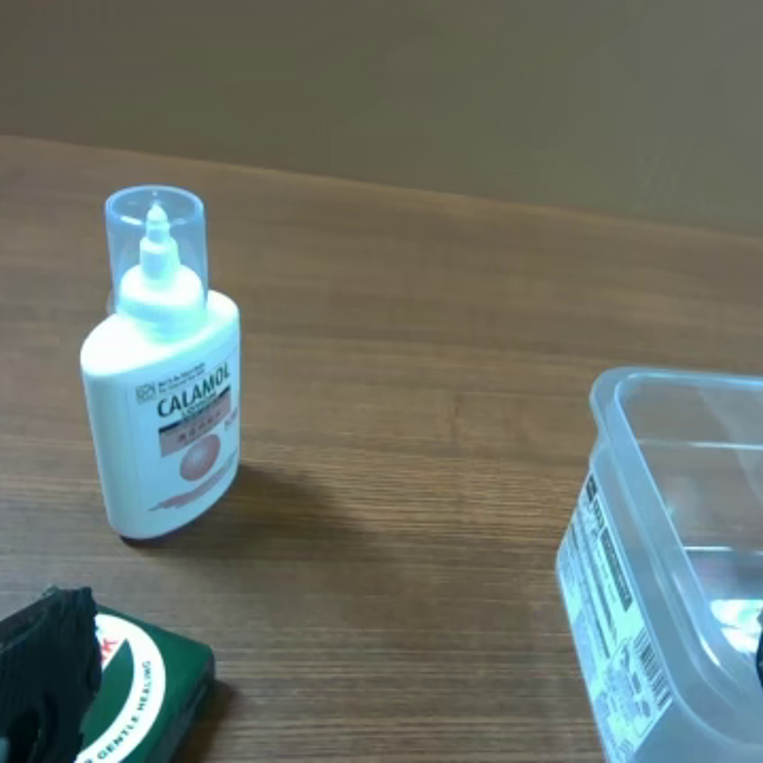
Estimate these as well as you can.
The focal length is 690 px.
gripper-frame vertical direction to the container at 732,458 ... down
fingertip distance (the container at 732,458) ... 23 centimetres
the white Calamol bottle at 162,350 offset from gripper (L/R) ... left: 9 centimetres
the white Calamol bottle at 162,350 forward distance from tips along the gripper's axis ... 14 centimetres
